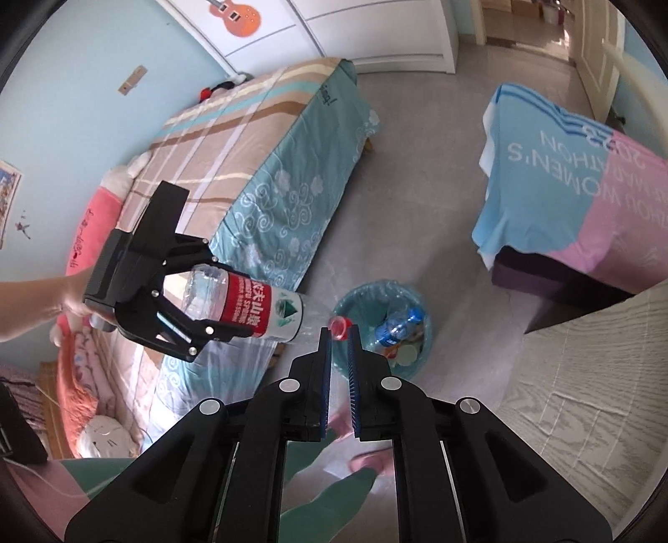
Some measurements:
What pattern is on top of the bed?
Stripes
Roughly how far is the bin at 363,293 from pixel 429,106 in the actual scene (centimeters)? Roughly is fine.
101 centimetres
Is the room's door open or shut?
Open
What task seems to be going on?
A plastic bottle is being put into a trash bin with a gripper.
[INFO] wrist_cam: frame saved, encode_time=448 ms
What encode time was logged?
The logged encode time was 448 ms.
